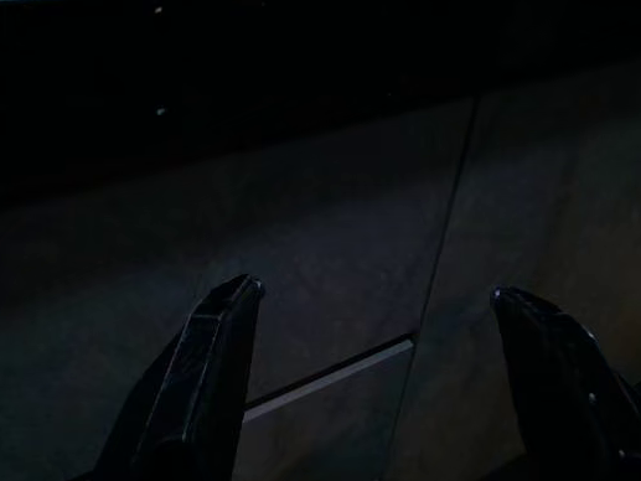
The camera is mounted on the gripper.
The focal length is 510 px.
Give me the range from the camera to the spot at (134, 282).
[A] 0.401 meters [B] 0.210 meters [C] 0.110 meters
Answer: [B]
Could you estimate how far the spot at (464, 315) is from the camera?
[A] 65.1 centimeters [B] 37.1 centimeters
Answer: [B]
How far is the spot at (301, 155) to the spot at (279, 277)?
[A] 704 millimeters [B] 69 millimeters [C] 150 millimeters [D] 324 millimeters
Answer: [B]
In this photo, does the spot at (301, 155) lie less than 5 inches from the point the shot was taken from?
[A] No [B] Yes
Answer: [A]
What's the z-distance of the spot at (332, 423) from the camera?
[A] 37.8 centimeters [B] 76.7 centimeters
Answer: [A]
